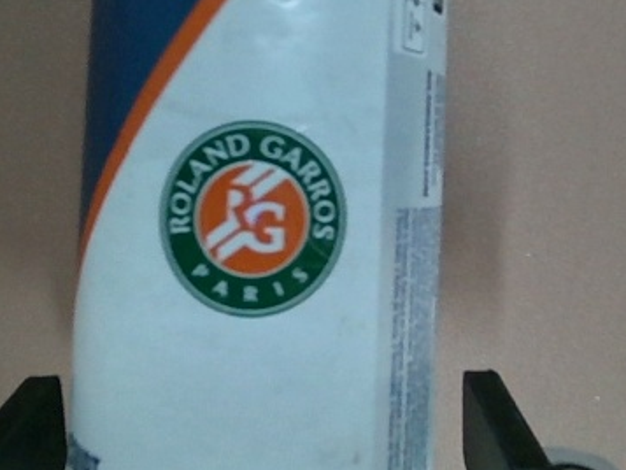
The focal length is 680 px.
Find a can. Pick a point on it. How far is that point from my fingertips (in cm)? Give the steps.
Where the fingertips would meet: pixel (264, 386), depth ≈ 16.4 cm
Can: pixel (253, 386), depth ≈ 11.0 cm
Forward = object depth - fingertip depth = 11.0 - 16.4 = -5.4 cm
Right of the fingertips ≈ 0.2 cm
Down from the fingertips ≈ -2.0 cm
Straight-line distance = sqrt(forward^2 + right^2 + down^2) = sqrt((-5.4)^2 + 0.2^2 + (-2.0)^2) = 5.8 cm
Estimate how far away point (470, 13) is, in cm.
19.7
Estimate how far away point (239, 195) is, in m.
0.110
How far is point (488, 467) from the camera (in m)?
0.129
